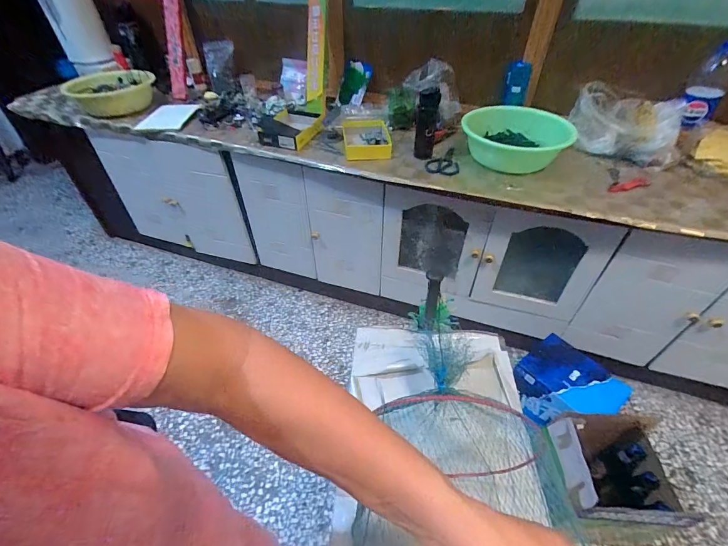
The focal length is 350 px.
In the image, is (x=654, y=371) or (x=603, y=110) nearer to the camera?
(x=603, y=110)

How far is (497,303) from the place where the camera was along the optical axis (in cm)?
132.2

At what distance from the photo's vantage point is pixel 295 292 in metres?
1.664

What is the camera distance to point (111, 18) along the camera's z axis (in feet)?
4.874

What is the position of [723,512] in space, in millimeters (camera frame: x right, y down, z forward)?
(1051, 698, 1022)

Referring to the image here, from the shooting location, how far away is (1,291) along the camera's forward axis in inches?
6.22

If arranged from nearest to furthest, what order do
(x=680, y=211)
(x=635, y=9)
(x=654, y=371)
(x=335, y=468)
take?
(x=335, y=468), (x=680, y=211), (x=635, y=9), (x=654, y=371)

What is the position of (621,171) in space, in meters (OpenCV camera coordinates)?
(0.785, -0.310, 1.066)

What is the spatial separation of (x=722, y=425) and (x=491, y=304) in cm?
85.8

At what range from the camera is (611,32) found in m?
1.112

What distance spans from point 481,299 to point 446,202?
451 millimetres

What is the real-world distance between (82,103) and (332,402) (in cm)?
162.8

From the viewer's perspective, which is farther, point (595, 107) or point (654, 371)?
point (654, 371)

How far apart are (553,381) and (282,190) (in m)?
1.105

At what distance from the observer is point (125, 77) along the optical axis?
1.346 m

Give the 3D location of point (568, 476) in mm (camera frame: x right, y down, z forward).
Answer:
(502, 501, 862)

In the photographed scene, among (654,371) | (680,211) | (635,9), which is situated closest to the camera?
(680,211)

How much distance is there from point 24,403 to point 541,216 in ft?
3.635

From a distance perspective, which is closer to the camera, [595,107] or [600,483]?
[600,483]

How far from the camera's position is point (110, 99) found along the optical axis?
129.2cm

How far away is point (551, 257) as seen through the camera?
110.7 centimetres

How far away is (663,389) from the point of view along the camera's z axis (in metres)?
1.305

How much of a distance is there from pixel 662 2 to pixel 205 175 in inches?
62.23
